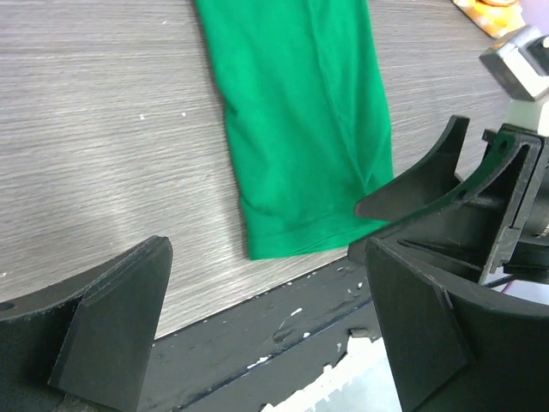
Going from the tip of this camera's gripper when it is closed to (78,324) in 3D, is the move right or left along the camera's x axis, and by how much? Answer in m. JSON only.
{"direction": "left", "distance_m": 0.043}

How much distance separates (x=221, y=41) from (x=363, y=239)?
20.9 cm

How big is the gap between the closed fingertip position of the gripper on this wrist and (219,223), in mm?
154

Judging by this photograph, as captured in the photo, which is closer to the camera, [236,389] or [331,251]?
[236,389]

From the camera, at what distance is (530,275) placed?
360 millimetres

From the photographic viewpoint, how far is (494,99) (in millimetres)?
549

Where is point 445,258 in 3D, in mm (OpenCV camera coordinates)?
(103, 31, 203)

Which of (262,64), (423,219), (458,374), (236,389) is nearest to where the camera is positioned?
(458,374)

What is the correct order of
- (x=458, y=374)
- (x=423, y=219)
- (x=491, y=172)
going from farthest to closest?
(x=423, y=219)
(x=491, y=172)
(x=458, y=374)

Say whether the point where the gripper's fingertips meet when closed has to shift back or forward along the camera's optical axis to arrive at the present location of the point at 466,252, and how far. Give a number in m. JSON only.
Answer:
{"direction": "forward", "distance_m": 0.055}

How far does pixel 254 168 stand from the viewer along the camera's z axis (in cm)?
30.0

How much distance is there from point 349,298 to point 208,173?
8.04 inches

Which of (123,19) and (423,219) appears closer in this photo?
(423,219)

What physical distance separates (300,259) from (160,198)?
14.8cm

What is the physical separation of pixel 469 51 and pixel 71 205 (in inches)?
22.79

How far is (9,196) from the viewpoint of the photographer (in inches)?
8.75

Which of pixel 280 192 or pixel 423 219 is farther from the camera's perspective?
pixel 280 192

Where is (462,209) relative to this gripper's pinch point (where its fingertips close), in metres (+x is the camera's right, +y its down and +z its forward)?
(0.113, -0.018, 0.046)

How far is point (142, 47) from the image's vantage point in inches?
10.66

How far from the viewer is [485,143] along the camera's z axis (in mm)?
526

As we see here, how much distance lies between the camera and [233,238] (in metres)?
0.303

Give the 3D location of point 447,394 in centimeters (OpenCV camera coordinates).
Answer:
(4.3, 4.6, 8.3)

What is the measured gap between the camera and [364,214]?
31.3 cm

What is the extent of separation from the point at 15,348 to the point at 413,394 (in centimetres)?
10.4

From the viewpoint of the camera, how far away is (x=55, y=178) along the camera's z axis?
23.6cm

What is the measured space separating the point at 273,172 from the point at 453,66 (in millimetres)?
366

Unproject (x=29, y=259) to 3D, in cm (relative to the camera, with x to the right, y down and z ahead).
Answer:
(-16.7, 3.5, 22.6)
